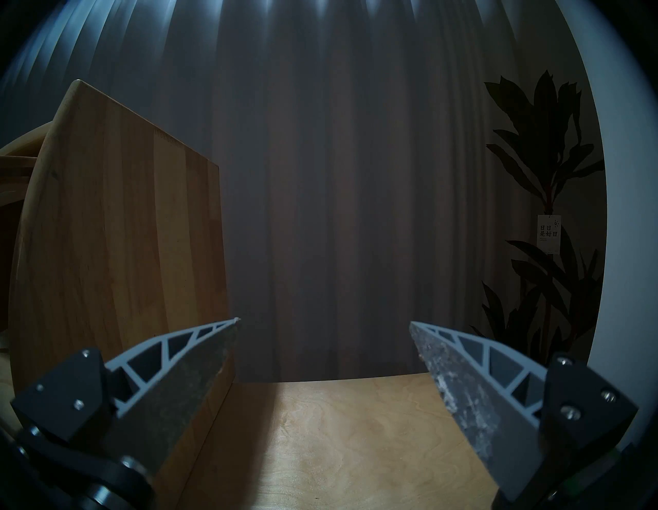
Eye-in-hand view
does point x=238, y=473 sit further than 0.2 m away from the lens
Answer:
Yep
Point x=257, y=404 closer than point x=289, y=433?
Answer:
Nope
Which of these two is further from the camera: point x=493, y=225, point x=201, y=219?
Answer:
point x=493, y=225
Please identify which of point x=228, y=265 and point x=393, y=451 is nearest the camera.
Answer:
point x=393, y=451
